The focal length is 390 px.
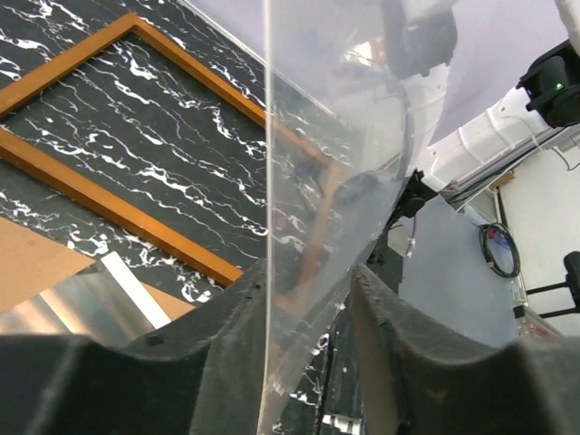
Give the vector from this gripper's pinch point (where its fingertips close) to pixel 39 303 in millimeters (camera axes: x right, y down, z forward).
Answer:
(-242, 61, 231)

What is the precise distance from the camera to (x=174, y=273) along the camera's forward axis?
47.6cm

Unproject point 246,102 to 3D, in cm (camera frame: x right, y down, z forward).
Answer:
(-7.3, -19.9, 68.8)

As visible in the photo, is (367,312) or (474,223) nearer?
(367,312)

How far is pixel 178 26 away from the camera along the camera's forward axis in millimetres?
718

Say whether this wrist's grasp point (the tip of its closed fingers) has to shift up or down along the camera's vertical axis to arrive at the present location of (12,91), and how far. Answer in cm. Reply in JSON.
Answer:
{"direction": "up", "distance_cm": 16.0}

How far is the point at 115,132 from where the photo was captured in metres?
0.531

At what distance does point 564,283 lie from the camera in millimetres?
2027

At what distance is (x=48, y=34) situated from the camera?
21.63 inches

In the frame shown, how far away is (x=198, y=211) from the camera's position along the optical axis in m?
0.539

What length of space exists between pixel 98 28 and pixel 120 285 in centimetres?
41.3

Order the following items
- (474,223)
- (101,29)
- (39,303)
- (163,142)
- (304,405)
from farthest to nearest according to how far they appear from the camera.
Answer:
(474,223) > (101,29) > (163,142) > (304,405) > (39,303)

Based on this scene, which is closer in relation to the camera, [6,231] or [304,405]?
[6,231]

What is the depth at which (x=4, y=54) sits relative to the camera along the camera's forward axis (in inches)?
19.58

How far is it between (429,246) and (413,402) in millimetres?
820

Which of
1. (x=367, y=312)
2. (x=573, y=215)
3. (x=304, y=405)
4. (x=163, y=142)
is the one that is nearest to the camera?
(x=367, y=312)

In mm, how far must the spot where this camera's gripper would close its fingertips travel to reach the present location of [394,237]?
653

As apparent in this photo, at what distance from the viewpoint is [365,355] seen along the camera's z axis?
0.105 metres

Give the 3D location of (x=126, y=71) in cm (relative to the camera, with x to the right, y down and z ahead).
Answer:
(-24.1, -21.7, 59.5)

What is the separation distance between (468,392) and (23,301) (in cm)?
42.8

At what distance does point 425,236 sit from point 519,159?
0.293m

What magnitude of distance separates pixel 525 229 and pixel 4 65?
3.204 metres

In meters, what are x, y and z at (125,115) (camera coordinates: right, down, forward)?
(-0.225, -0.140, 0.554)

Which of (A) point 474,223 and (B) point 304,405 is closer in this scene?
(B) point 304,405

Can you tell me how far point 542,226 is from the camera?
275.4 cm

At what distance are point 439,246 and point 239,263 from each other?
51.2 cm

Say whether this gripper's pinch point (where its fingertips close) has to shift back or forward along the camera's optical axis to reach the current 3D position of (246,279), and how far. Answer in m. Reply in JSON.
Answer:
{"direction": "back", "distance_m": 0.026}
